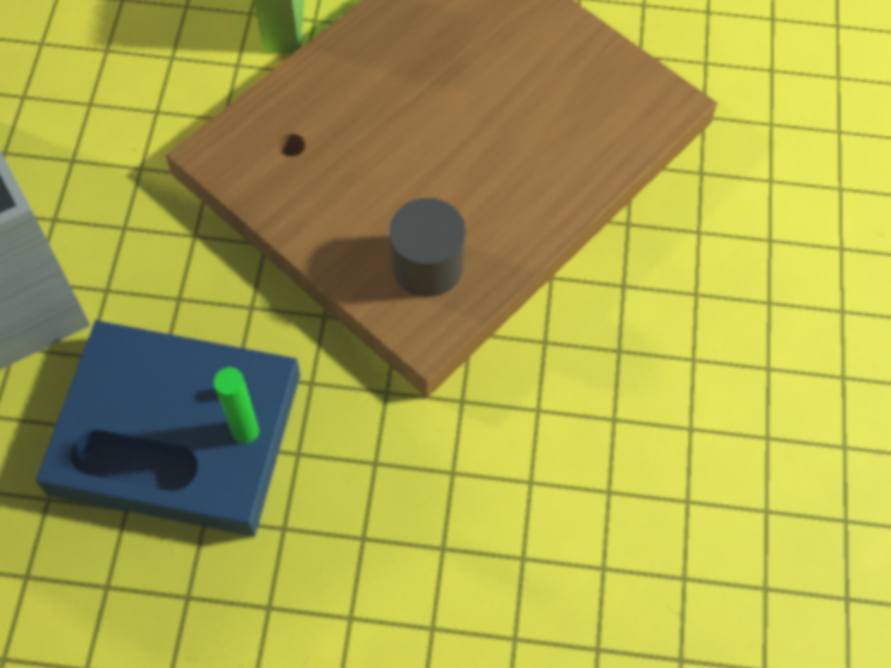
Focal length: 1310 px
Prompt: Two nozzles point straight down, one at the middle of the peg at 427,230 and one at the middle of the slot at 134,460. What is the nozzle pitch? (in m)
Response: About 0.125 m.

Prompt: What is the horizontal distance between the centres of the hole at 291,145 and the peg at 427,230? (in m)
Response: About 0.074 m.

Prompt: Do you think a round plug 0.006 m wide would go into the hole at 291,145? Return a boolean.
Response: True

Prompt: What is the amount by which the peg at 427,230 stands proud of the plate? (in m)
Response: About 0.025 m.

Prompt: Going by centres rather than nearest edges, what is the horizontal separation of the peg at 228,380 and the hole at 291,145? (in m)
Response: About 0.119 m.

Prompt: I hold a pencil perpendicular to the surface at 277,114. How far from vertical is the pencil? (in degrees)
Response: About 0°.

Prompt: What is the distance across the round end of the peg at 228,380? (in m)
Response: About 0.009 m.

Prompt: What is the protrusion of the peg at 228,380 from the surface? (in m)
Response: About 0.042 m.

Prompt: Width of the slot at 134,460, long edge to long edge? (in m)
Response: About 0.017 m.

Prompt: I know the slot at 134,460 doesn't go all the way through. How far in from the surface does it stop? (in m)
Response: About 0.012 m.

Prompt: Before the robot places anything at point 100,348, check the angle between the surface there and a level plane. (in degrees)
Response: About 0°.

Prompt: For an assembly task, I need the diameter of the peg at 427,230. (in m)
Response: About 0.027 m.

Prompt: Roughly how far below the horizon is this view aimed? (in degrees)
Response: About 64°.

